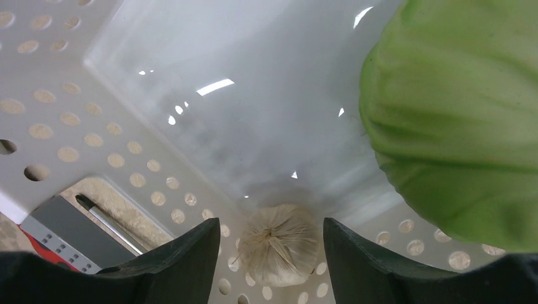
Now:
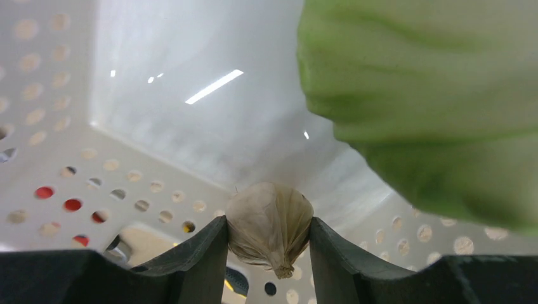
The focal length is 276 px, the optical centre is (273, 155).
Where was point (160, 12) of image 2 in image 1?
[216, 82]
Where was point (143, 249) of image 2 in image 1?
hidden
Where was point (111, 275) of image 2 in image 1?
on the gripper
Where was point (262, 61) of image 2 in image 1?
[294, 132]
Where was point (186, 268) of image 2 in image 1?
on the gripper
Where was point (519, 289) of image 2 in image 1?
on the gripper
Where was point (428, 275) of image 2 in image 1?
on the gripper
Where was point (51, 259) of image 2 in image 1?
on the gripper
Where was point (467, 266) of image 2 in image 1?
on the gripper
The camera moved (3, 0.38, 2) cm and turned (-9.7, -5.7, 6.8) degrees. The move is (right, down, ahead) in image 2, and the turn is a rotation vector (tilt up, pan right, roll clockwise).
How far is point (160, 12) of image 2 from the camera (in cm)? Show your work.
Same point in image 1: (216, 82)
Lens distortion: small
Without the rotation = (216, 82) rotated by (9.7, 5.7, -6.8) degrees = (230, 37)
Disparity in x = 230 - 160 = 70 px
Pixels from centre = 230 - 273 = -43 px
Depth = (focal length · move right - pixels from centre · move ahead) / disparity = (276 · 3 - (-43) · 2) / 70 = (828 - (-86)) / 70 = 914 / 70 = 13.1 cm
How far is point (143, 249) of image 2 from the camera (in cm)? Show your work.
Same point in image 1: hidden, so can't triangulate
Estimated depth ≈ 26.6 cm
